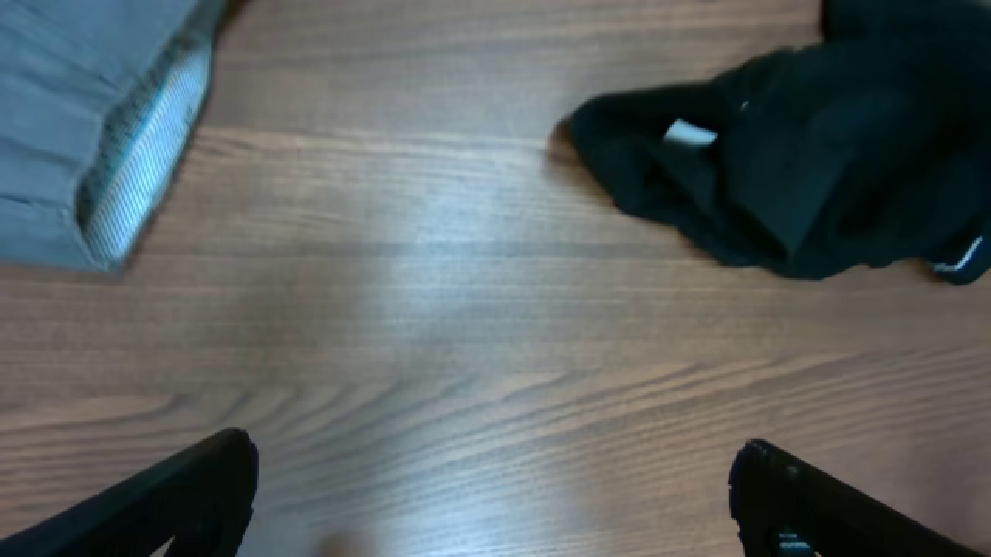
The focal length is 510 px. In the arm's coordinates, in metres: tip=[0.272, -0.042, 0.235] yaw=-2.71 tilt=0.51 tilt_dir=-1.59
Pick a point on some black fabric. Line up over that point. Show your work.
Black fabric: at (827, 177)
Where the gripper would land: (407, 329)
Error right in the image: about 0.273 m
Error up in the image: about 0.105 m
Image right, in the arm's axes = (cos(yaw), sin(yaw)) = (cos(-2.71), sin(-2.71)) = (-0.908, -0.418)
Image up, in the arm's axes = (-sin(yaw), cos(yaw)) = (0.418, -0.908)
Move = error right * image right + error up * image up = 0.273 * (-0.908, -0.418) + 0.105 * (0.418, -0.908) = (-0.204, -0.209) m
New position = tip + move = (0.272, -0.042) + (-0.204, -0.209) = (0.068, -0.251) m
Distance to move = sqrt((-0.204)^2 + (-0.209)^2) = 0.292 m
Lined up before the move (within 0.02 m)? 0.292 >= 0.02, so no
